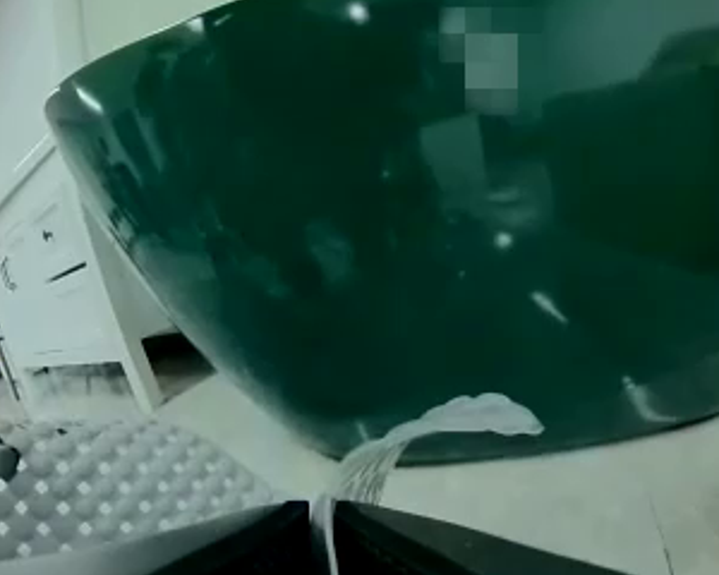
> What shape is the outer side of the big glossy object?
It is smoothly curved and narrows toward the bottom.
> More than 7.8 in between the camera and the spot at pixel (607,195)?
Yes.
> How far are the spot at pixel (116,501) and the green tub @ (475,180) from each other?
17.7 in.
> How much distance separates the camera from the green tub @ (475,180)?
11.7 in.
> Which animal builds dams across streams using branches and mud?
Beavers build dams from branches and mud.
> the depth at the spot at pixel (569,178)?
11.1 in.
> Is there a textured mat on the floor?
Yes, a bumpy grey mat is lying on the floor at the lower left.
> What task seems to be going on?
Possibly cleaning a bathtub
